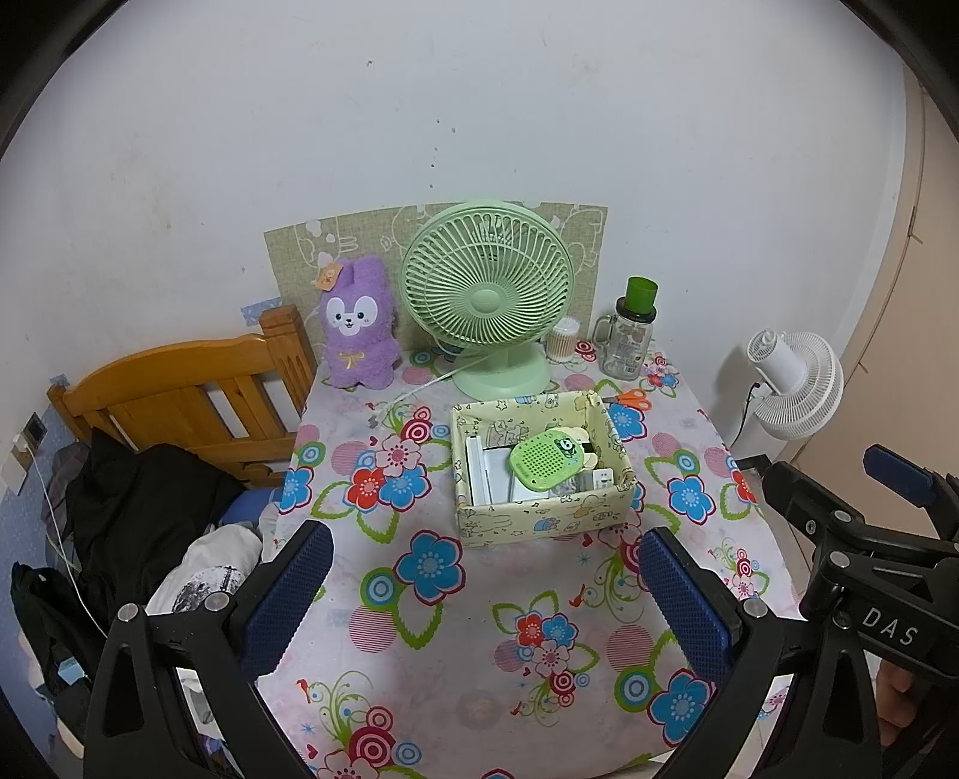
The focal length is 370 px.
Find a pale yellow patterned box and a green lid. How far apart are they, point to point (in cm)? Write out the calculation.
Pale yellow patterned box: at (540, 522), depth ~ 39.2 cm
Green lid: at (641, 293), depth ~ 52.7 cm
Difference in the image plane ~ 36.8 cm
Depth difference = 52.7 - 39.2 = 13.5 cm
Distance = sqrt(difference in the image plane**2 + depth difference**2) = sqrt(36.8**2 + 13.5**2) = 39.2 cm
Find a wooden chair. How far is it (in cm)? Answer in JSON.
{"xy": [179, 402], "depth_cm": 65.2}
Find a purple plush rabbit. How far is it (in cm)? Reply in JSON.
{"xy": [358, 323], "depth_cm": 55.7}
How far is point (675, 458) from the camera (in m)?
0.517
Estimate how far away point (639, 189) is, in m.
0.520
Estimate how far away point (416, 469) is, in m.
0.511
